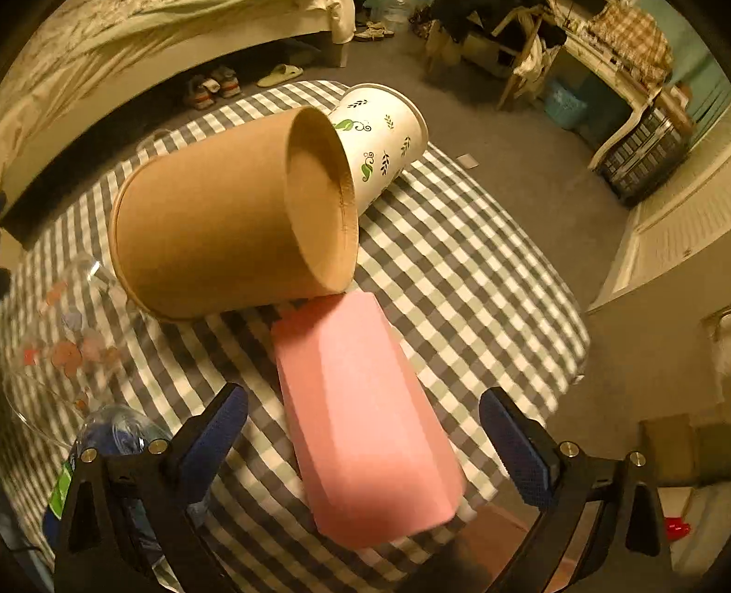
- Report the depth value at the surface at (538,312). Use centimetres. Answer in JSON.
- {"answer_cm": 17.5}
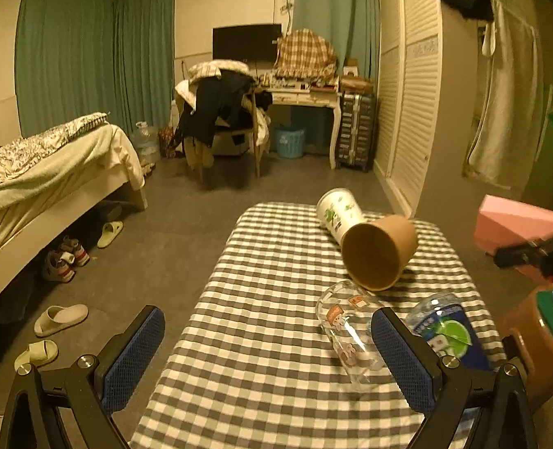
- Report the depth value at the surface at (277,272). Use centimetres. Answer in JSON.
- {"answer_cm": 33.0}
